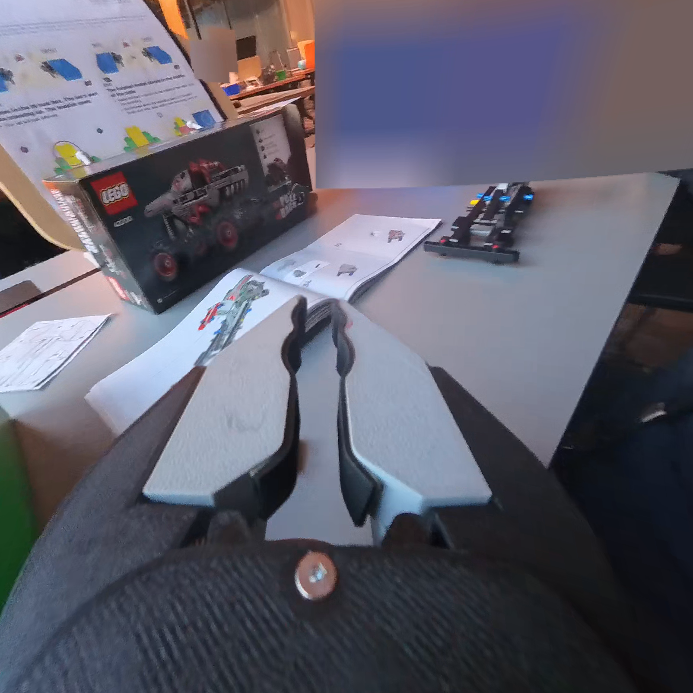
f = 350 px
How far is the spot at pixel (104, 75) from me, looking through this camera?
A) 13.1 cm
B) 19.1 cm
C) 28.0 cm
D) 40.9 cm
D
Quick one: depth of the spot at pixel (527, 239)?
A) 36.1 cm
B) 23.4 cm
A
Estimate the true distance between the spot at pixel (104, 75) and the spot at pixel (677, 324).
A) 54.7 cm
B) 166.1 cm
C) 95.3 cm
B
